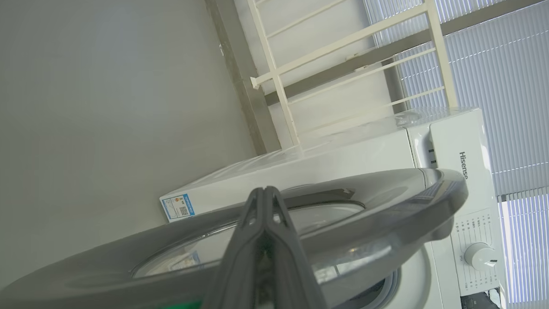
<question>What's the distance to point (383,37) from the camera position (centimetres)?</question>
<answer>approximately 100.8 centimetres</answer>
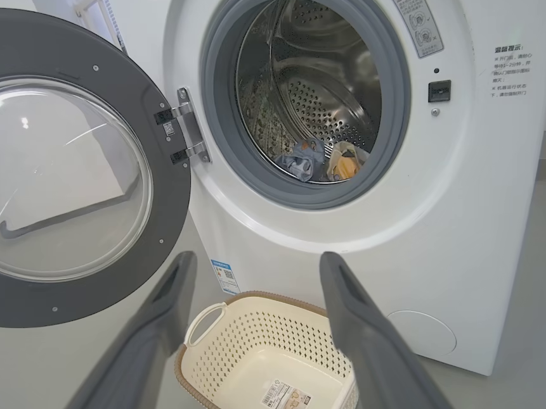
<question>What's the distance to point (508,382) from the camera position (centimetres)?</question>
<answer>approximately 47.3 centimetres</answer>
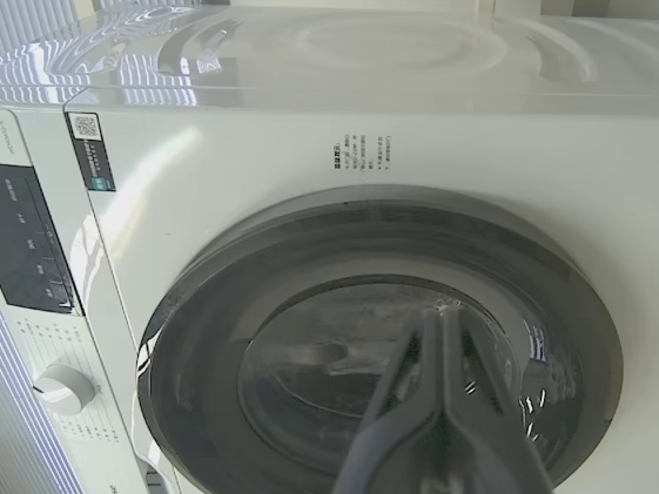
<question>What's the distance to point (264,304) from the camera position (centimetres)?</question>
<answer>approximately 50.4 centimetres</answer>
